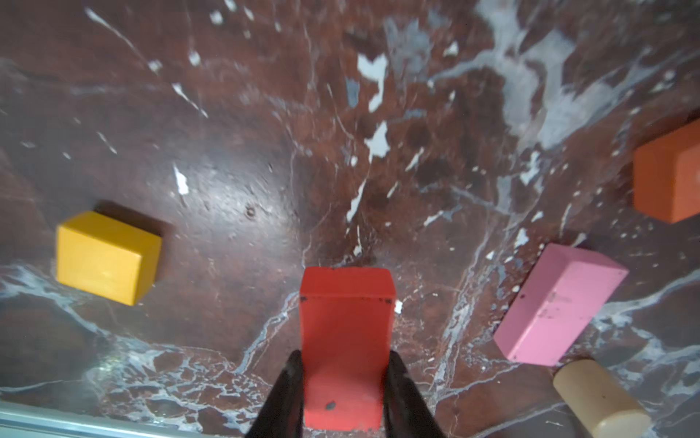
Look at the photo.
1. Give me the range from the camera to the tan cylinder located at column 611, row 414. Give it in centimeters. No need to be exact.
13 cm.
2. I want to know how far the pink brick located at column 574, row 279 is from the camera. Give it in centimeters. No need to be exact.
11 cm from the camera.
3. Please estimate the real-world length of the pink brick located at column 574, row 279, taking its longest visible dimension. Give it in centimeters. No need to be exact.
6 cm, roughly.
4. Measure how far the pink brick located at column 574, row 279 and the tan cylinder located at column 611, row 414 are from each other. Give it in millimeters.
Approximately 85 mm.
